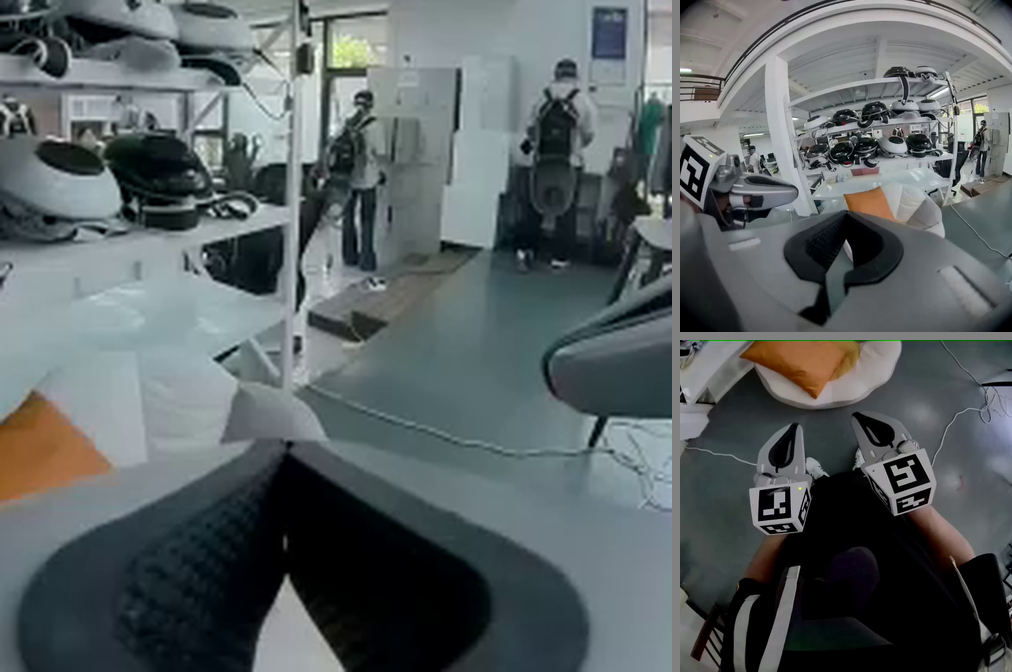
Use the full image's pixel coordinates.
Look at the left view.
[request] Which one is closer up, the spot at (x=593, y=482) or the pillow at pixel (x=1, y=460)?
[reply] It's the pillow at pixel (x=1, y=460).
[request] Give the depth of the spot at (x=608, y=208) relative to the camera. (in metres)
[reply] Close to 3.438 metres.
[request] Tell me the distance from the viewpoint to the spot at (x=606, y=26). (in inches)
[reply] I'd say 115.6 inches.
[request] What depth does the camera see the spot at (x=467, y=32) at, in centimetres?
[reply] About 337.7 centimetres.
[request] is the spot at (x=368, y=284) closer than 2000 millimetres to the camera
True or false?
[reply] false
